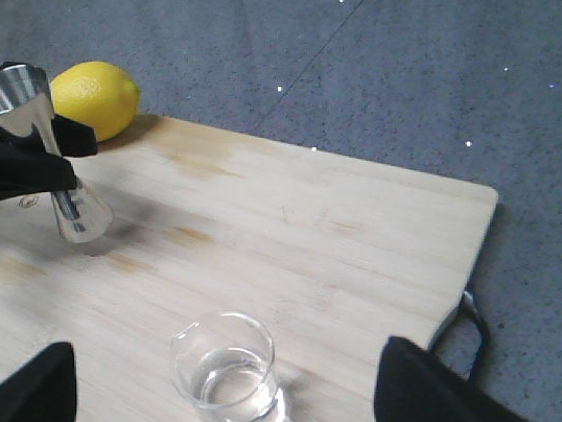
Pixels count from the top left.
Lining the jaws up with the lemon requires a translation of 10.9 cm to the left and 3.3 cm up.
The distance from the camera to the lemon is 41.8 cm.
